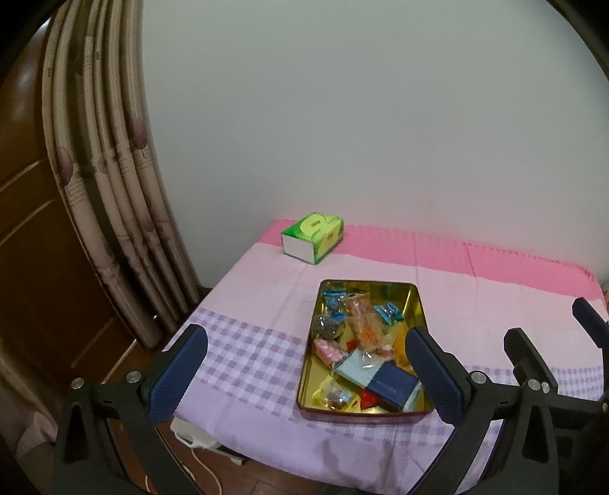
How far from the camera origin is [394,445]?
0.687 ft

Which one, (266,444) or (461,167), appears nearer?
(266,444)

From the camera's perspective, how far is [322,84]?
45.4cm

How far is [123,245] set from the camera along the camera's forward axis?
2.251ft

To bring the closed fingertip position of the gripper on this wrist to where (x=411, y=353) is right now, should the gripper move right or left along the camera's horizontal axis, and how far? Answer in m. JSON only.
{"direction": "right", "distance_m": 0.052}

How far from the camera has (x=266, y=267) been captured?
0.532m

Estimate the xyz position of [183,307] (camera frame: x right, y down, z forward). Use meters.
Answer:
(-0.599, 0.245, 1.020)

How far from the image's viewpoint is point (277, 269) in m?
0.527

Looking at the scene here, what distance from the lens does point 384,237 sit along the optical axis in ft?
1.982

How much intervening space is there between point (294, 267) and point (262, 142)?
36.7cm

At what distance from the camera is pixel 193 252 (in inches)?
39.43

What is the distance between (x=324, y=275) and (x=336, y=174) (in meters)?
0.277

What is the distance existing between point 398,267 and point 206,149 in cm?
67.8

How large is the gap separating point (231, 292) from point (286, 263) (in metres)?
0.144

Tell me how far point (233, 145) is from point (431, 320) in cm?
68.8

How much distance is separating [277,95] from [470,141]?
1.633 ft

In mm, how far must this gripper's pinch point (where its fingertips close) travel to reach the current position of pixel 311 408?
172

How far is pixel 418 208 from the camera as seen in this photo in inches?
22.02

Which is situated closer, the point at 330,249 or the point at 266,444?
the point at 266,444

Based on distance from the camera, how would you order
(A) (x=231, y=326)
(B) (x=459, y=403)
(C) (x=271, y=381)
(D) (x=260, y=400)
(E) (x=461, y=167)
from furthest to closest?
(E) (x=461, y=167)
(A) (x=231, y=326)
(C) (x=271, y=381)
(D) (x=260, y=400)
(B) (x=459, y=403)

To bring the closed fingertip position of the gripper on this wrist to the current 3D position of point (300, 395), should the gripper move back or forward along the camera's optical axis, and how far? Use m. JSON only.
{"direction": "forward", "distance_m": 0.117}

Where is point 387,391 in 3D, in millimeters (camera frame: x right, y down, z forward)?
(106, 173, 254)

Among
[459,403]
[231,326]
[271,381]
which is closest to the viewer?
[459,403]

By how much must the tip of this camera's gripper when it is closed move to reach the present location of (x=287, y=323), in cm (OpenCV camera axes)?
(-3.2, 8.0, 26.9)

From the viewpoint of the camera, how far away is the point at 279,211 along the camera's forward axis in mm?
716

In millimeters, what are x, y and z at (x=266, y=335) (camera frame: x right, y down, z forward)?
(-66, 132, 378)

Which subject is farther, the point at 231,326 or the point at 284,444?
the point at 231,326
